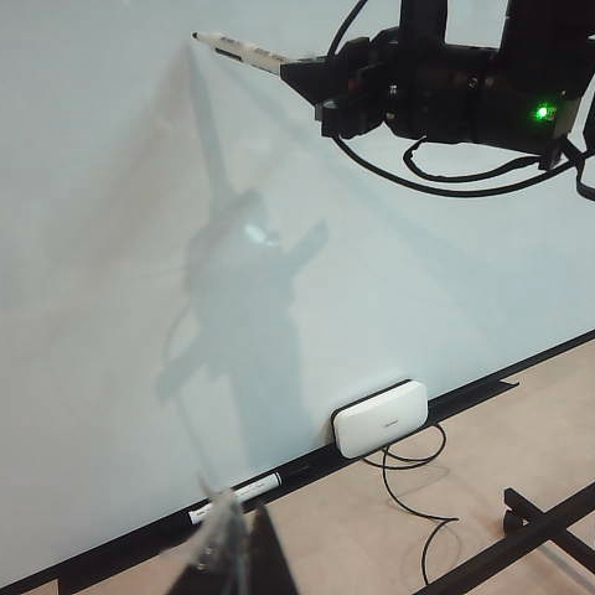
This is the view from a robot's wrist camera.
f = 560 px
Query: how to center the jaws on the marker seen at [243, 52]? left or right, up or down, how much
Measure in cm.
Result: left by 3.8 and up by 3.4
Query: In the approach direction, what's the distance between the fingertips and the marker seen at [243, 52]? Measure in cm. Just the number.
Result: 41.0
